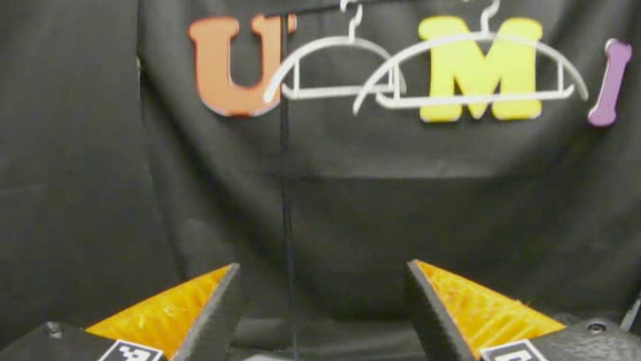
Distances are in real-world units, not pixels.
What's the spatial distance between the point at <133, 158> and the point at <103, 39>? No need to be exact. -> 0.38m.
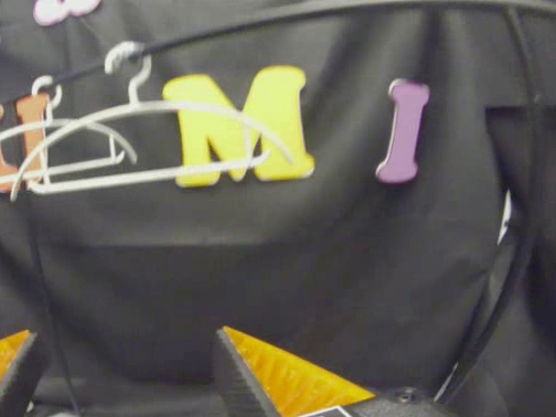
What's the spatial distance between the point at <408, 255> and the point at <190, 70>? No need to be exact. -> 0.83m.
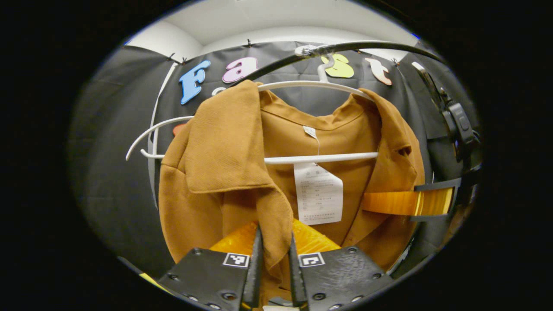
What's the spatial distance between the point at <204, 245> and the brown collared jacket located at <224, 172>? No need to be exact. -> 0.11m.
